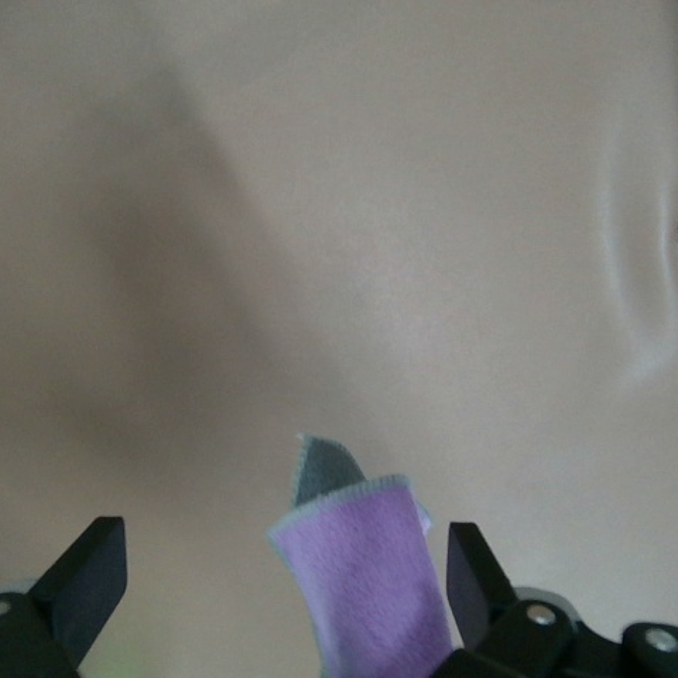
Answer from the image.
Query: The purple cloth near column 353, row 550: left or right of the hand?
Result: right
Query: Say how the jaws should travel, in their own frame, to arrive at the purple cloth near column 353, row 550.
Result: right by 0.9 in, then down by 1.0 in, then forward by 2.1 in
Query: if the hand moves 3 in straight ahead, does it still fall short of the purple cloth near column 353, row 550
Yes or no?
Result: no
